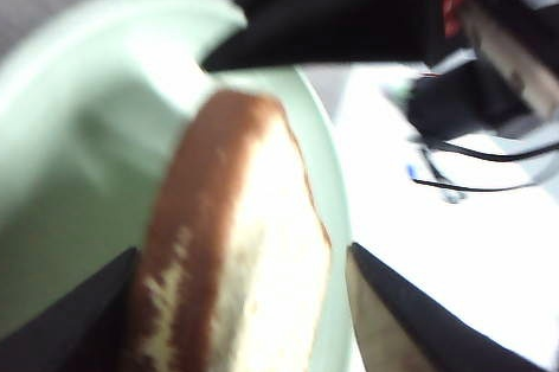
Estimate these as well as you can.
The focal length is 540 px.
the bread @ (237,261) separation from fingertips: 25 millimetres
